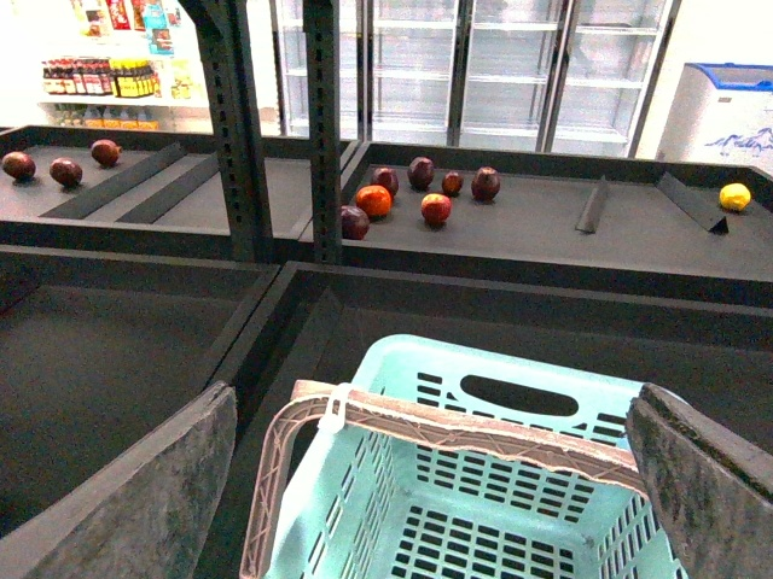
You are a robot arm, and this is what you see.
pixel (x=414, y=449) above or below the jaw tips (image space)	Below.
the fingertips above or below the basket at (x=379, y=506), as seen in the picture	Above.
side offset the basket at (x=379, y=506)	Left by 16 mm.
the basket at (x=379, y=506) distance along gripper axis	230 mm.
